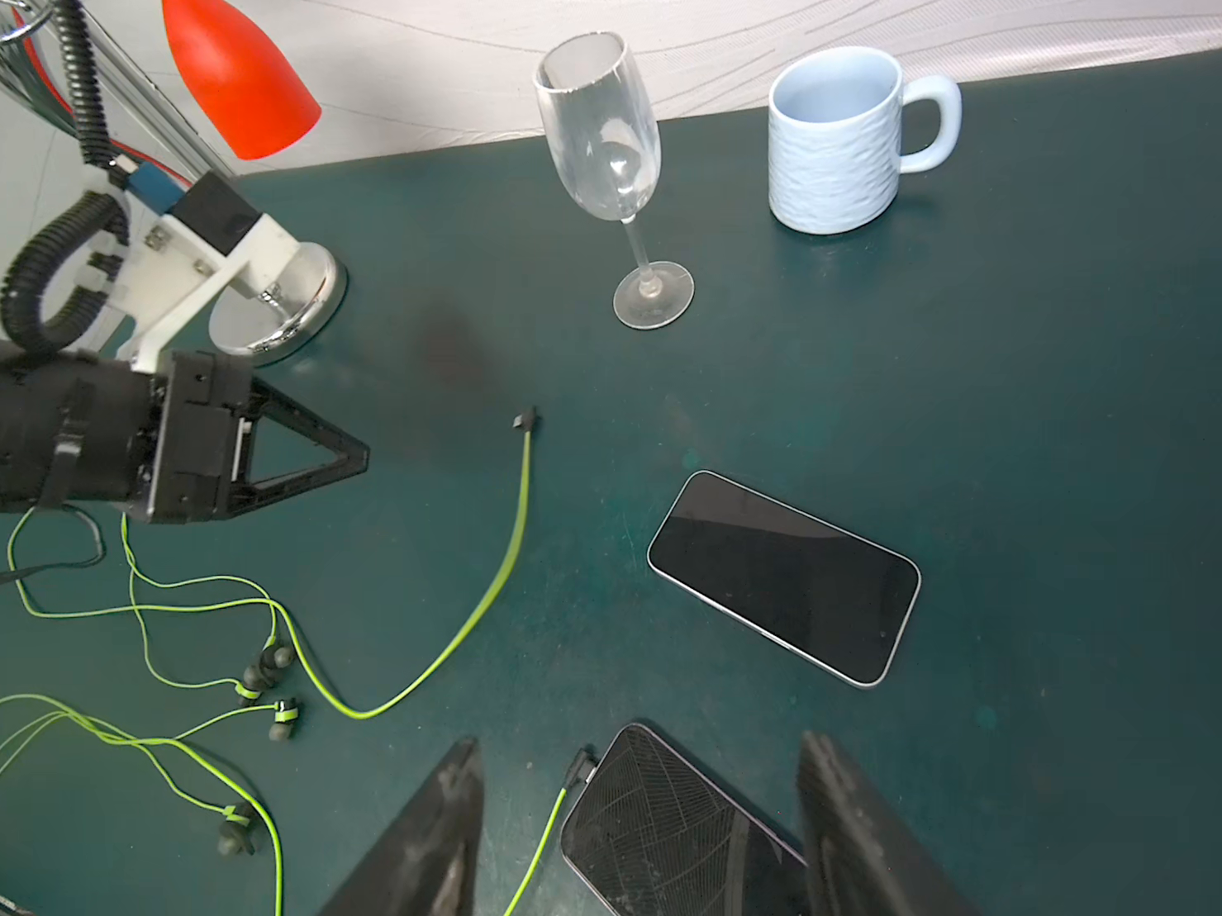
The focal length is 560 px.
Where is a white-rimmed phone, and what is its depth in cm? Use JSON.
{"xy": [805, 581], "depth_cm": 32.2}
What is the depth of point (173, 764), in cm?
37.4
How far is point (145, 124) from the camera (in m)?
0.73
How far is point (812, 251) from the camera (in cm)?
44.8
